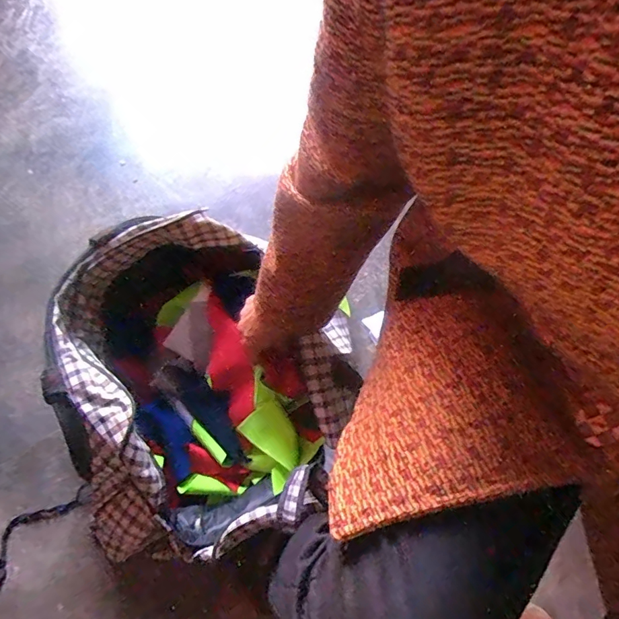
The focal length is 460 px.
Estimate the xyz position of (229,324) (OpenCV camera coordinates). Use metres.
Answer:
(-0.117, 0.022, 0.670)

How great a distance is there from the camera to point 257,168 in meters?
1.84

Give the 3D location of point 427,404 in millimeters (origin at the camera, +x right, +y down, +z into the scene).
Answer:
(78, 63, 304)

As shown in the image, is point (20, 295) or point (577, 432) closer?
point (577, 432)

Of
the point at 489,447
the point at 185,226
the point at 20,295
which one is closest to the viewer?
the point at 489,447

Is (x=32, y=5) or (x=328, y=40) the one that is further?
(x=32, y=5)

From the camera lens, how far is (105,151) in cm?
92.1

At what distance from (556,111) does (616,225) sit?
0.05 metres

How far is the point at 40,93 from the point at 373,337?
2.816 feet

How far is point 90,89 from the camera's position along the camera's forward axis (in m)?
1.01

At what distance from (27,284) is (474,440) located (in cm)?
80.6

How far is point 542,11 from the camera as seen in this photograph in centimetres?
17.0

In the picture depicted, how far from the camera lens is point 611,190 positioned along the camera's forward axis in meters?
0.17

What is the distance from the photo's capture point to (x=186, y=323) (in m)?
0.67

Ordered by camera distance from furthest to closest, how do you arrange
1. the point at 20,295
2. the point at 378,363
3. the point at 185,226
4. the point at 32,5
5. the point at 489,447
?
the point at 32,5 > the point at 20,295 > the point at 185,226 > the point at 378,363 > the point at 489,447

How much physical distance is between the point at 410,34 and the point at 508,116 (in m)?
0.06

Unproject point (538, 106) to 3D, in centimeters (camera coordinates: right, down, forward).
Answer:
(9.3, -8.2, 18.6)

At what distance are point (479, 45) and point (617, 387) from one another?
200mm

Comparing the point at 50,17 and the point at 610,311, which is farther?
the point at 50,17

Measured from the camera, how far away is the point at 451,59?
0.20 meters

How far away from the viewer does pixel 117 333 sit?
2.129 ft

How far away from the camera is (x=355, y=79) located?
261 mm

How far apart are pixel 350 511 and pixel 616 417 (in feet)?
0.56
